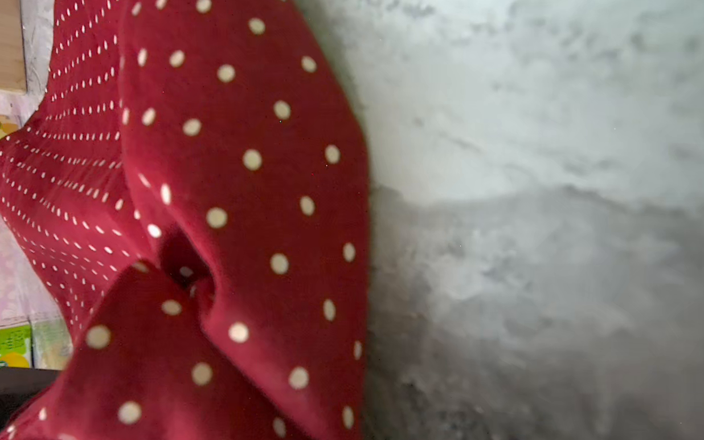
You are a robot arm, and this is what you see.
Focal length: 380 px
estimated depth of the point at (159, 385): 69 mm.
the point at (330, 367) depth: 73 mm.
measured distance the point at (263, 154) to the point at (239, 58): 20 mm.
the point at (376, 160) camera range: 82 mm.
the point at (376, 160) ↔ the point at (197, 161) distance: 36 mm.
